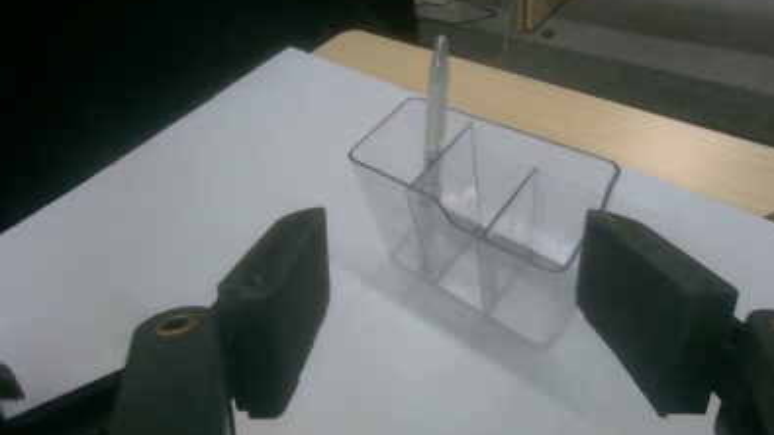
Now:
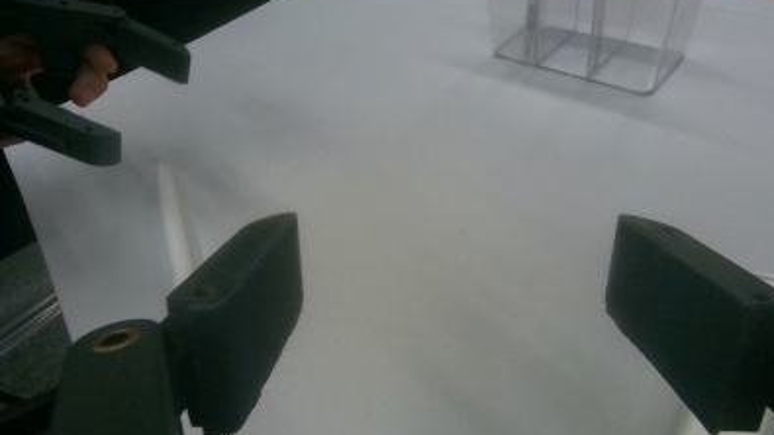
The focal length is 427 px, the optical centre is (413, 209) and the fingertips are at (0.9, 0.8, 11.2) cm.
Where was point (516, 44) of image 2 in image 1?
[410, 251]
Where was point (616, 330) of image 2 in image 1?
out of view
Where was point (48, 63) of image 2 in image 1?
out of view
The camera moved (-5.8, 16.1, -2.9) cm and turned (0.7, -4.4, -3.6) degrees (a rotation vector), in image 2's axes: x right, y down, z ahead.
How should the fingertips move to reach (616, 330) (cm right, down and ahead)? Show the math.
In image 1: out of view, so can't triangulate
Depth ≈ 17.9 cm
Right of the camera = (x − centre x) × depth / focal length = (616 − 413) × 17.9 / 427 = 8.5 cm
Down from the camera = (y − centre y) × depth / focal length = (330 − 209) × 17.9 / 427 = 5.1 cm
From the fingertips = (right, down, depth) − fingertips = (8.5, 5.1, 17.9) − (0.9, 0.8, 11.2) = (7.6, 4.3, 6.7) cm
Would the fingertips close on that exact spot? no
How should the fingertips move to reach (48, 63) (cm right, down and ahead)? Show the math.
In image 1: out of view, so can't triangulate
Depth ≈ 23.4 cm
Right of the camera ≈ -20.3 cm
Down from the camera ≈ -8.1 cm
From the fingertips = (right, down, depth) − fingertips = (-20.3, -8.1, 23.4) − (0.9, 0.8, 11.2) = (-21.2, -8.9, 12.2) cm
Would the fingertips close on that exact spot? no
